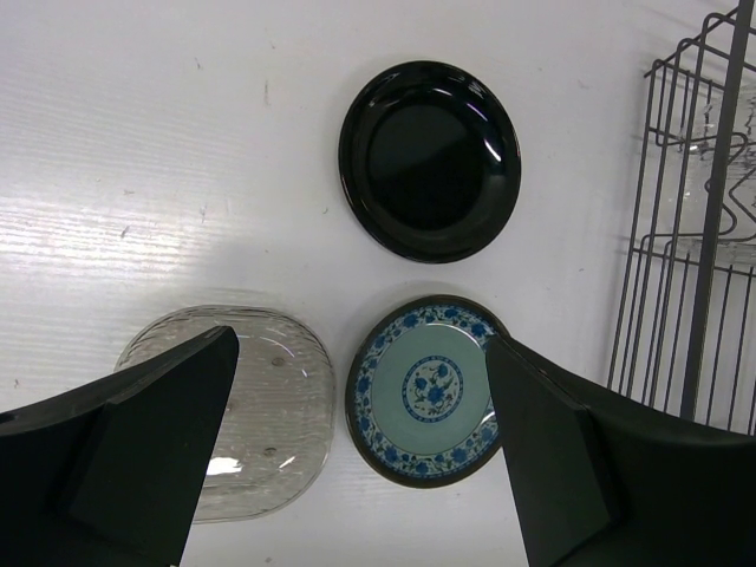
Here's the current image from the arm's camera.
[request] I need to center on the round blue-and-white patterned plate @ column 421, row 418. Shift left or right?
[reply] Right.
[request] How far forward, along the gripper's axis, is the round blue-and-white patterned plate @ column 421, row 418 from the tips of the jaws?
[reply] 7.2 cm.
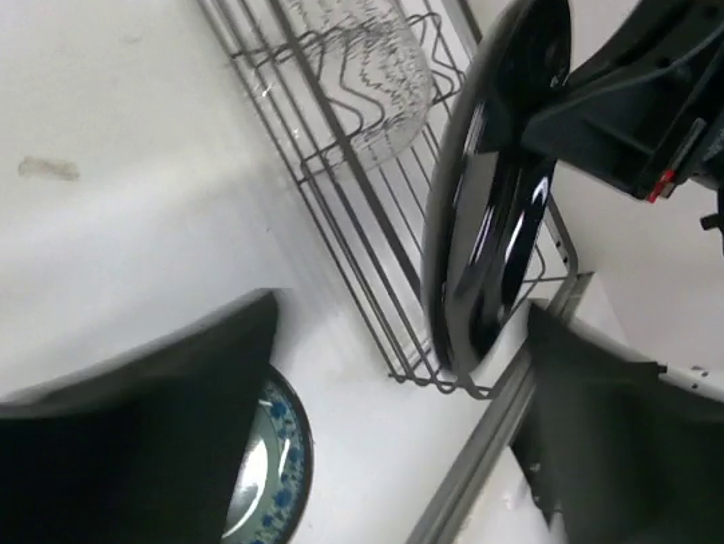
[request] I need to center on the rack @ column 353, row 231. Shift left or right?
[reply] Left.
[request] How far forward, along the gripper's axis, is the rack @ column 353, row 231 from the tips of the jaws?
[reply] 23.8 cm.
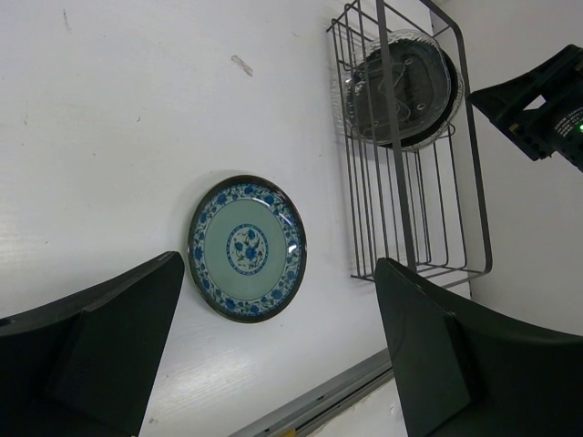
[request] I need to center on the round blue-and-white patterned plate @ column 246, row 236. Shift left or right?
[reply] Left.
[request] How far forward, along the gripper's axis, is the round blue-and-white patterned plate @ column 246, row 236 from the tips of the jaws?
[reply] 14.6 cm.
